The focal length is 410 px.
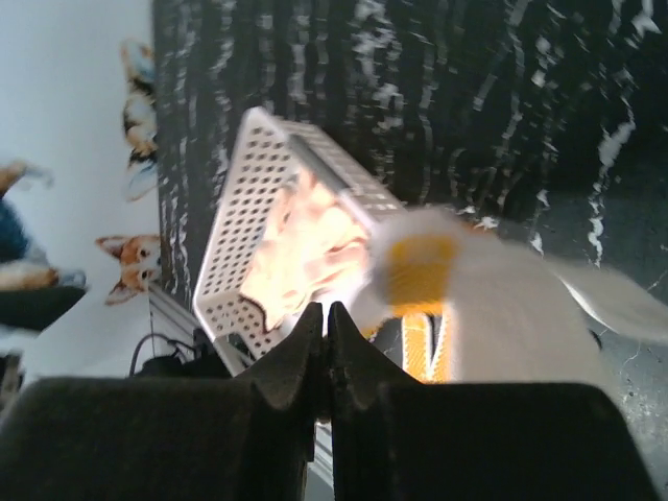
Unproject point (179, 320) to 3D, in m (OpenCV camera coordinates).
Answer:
(-0.305, 0.129, 0.799)

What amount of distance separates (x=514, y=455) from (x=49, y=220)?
863mm

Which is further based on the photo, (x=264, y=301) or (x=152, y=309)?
(x=152, y=309)

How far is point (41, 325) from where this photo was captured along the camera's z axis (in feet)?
1.06

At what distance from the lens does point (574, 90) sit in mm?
273

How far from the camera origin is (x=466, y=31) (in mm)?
319

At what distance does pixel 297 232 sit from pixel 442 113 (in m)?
0.19

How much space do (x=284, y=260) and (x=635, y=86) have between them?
0.35 metres

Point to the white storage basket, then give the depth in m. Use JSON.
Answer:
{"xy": [235, 219], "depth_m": 0.478}

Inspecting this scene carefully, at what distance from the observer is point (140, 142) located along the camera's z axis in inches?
31.17

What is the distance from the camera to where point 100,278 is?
0.81m

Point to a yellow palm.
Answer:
(420, 271)

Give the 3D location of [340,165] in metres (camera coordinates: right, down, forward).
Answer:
(0.006, -0.082, 0.377)

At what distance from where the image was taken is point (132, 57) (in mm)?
742

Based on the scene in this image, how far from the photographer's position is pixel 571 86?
274mm

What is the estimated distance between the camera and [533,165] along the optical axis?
299 millimetres

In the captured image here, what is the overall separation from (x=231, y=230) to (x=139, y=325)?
0.54 meters

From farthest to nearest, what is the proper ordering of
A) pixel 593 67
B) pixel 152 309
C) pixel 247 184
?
pixel 152 309, pixel 247 184, pixel 593 67

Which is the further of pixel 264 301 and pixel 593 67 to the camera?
pixel 264 301
